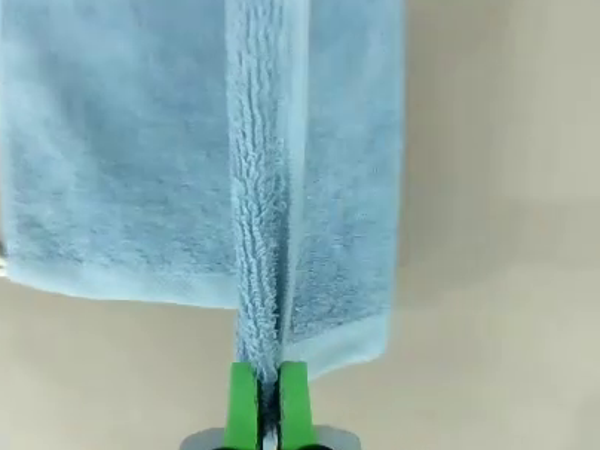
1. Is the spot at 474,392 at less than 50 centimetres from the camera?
yes
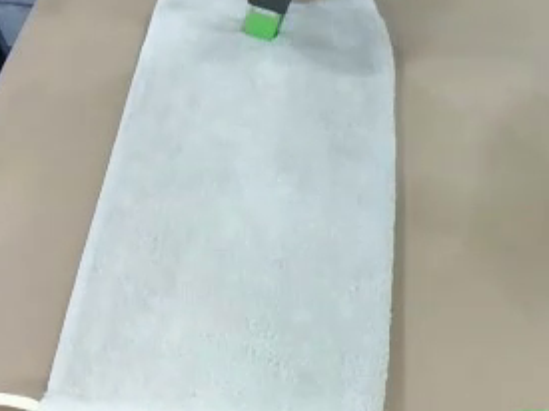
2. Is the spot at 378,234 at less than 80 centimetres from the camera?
yes
